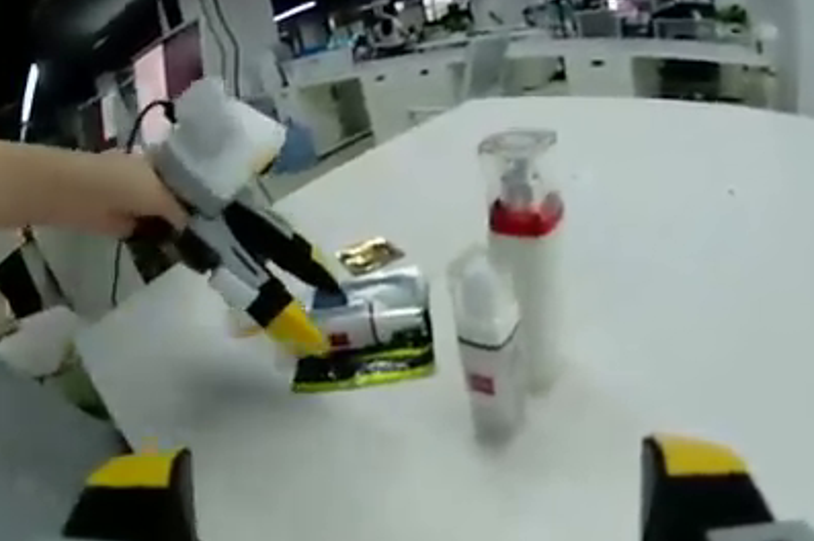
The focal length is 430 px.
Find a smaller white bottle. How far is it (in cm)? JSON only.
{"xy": [486, 312], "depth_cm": 20.5}
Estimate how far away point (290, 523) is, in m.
0.22
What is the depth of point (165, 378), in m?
0.36
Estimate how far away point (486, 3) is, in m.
4.90
